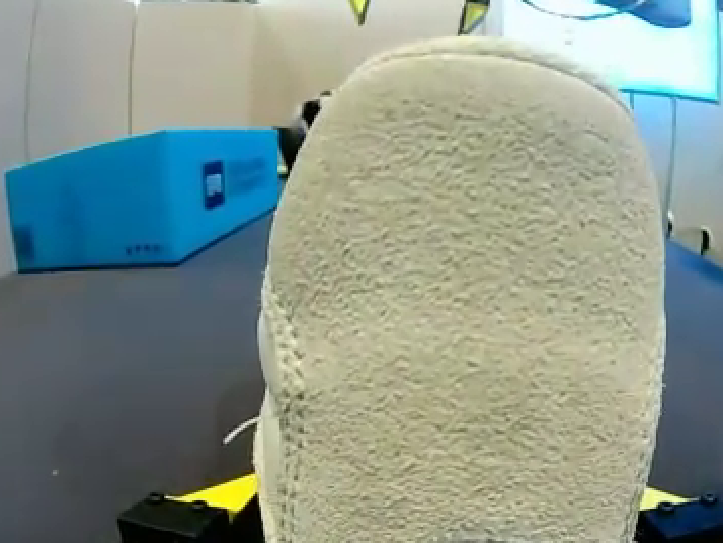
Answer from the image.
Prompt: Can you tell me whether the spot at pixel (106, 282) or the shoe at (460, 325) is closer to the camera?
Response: The shoe at (460, 325)

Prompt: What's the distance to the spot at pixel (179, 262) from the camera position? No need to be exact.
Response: Around 43 centimetres

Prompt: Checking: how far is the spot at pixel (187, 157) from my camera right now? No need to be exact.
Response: Around 43 centimetres

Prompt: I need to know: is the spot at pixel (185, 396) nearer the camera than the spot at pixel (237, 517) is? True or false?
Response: False

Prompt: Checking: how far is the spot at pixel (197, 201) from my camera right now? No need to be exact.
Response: Around 46 centimetres

